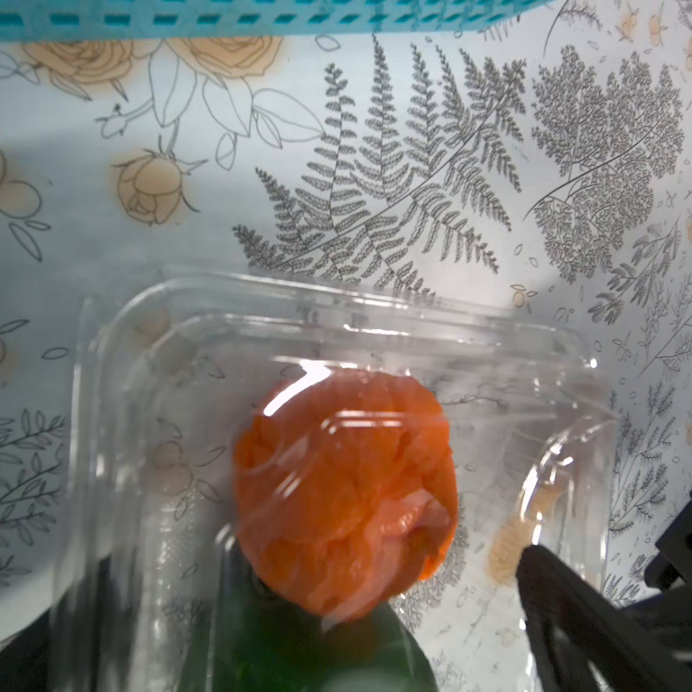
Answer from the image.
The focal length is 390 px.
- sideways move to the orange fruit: 0.012m right
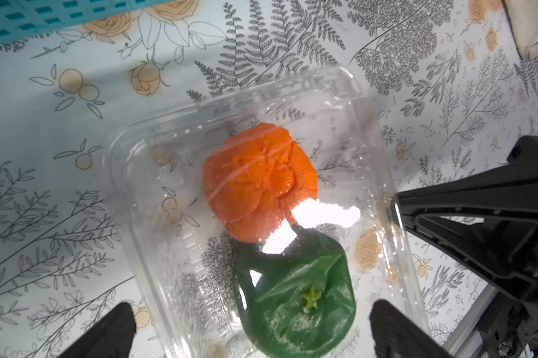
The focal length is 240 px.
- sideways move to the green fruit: 0.026m right
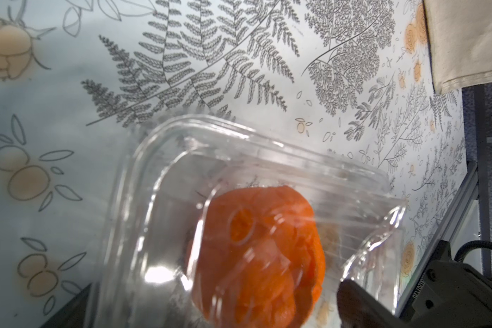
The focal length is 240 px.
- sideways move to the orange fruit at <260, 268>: 0.016m right
